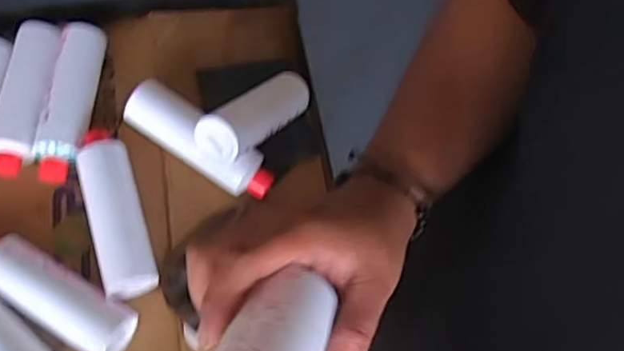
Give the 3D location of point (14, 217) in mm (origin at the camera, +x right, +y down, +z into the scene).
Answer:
(-312, 44, 617)

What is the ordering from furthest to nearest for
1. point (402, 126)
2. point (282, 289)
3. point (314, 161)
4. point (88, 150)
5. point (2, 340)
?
1. point (314, 161)
2. point (88, 150)
3. point (2, 340)
4. point (402, 126)
5. point (282, 289)

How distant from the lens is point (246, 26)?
73.7cm

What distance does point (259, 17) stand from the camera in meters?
0.734

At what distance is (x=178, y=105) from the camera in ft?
2.002

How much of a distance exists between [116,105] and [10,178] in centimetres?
13.6

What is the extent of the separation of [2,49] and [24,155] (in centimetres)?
13.5

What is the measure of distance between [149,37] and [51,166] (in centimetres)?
20.2

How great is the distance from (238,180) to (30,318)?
0.762 ft

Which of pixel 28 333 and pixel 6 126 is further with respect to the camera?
pixel 6 126

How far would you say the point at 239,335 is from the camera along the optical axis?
27.5 cm

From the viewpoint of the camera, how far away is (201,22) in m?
0.726

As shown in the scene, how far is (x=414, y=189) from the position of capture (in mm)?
371

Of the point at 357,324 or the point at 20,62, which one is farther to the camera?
the point at 20,62

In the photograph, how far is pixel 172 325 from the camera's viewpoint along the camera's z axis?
1.880ft

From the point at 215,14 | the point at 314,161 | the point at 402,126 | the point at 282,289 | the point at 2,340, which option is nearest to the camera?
the point at 282,289

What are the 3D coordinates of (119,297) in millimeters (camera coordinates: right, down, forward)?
(-184, 116, 568)

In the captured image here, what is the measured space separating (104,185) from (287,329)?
1.187 ft

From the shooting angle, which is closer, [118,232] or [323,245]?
[323,245]

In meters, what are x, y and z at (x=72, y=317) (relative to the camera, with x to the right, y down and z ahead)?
(-0.215, 0.127, 0.533)

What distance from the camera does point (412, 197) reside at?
37.1cm

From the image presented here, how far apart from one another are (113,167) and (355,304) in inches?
14.35

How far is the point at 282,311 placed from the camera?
28.7 centimetres
